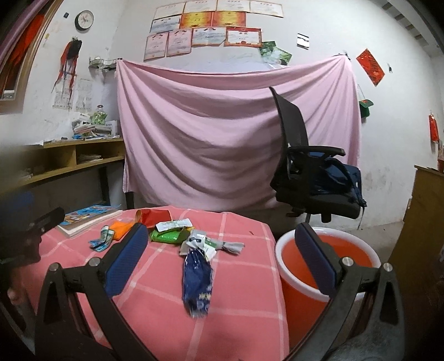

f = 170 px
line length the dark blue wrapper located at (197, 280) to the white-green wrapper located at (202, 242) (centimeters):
7.6
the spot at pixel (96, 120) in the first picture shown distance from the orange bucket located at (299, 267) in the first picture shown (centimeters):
142.3
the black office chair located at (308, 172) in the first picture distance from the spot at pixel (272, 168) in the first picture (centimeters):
51.0
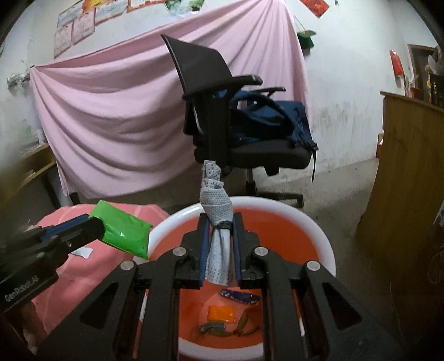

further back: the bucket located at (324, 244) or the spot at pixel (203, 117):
spot at pixel (203, 117)
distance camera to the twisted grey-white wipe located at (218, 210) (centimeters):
11.0
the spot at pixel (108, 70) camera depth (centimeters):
68.8
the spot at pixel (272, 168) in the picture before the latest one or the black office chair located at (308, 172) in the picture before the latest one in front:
black office chair located at (308, 172) in the picture before the latest one
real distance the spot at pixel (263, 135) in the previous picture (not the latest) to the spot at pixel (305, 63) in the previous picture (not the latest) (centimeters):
71.5
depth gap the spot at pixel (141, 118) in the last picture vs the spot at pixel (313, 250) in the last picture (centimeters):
64.4
